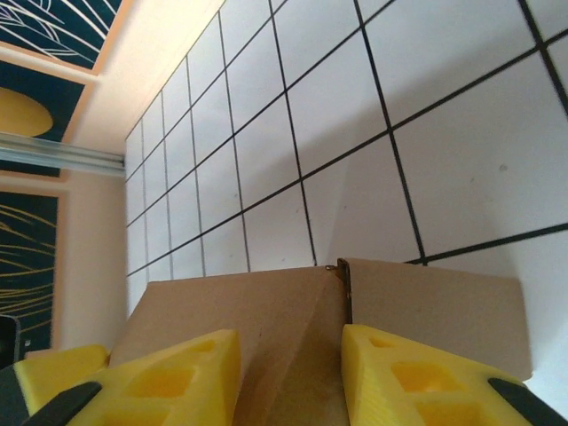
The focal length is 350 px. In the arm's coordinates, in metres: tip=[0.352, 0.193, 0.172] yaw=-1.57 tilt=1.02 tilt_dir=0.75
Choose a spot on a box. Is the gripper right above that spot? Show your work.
Box: at (288, 314)
Spot straight below the gripper: (291, 346)
Gap right in the picture ≈ -0.005 m
Gap up in the picture ≈ 0.008 m
Picture right, in the arm's axes = (cos(yaw), sin(yaw)) = (cos(-1.57), sin(-1.57)) = (0.001, -1.000)
Picture up, in the arm's axes = (-sin(yaw), cos(yaw)) = (1.000, 0.001)
Move = gap right * picture right + gap up * picture up = -0.005 * (0.001, -1.000) + 0.008 * (1.000, 0.001) = (0.008, 0.005) m
New position = tip + move = (0.352, 0.193) + (0.008, 0.005) = (0.360, 0.198) m
Length of the move = sqrt(0.008^2 + 0.005^2) = 0.009 m
Lined up (within 0.02 m)? 0.009 < 0.02, so yes
